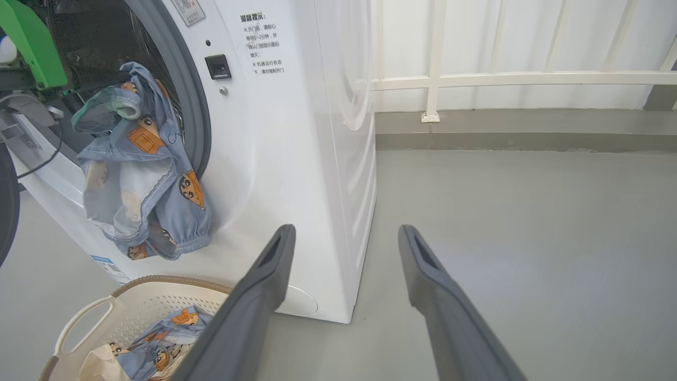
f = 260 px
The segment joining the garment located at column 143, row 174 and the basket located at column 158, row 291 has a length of 0.28 m.
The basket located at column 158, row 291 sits 0.48 m from the camera.
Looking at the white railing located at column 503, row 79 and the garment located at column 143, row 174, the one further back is the white railing.
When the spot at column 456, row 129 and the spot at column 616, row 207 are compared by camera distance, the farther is the spot at column 456, row 129.
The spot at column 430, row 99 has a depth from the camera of 1.01 m.
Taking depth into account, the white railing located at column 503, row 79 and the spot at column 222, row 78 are 0.99 m apart.
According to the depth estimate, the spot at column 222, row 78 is 0.26 m from the camera.
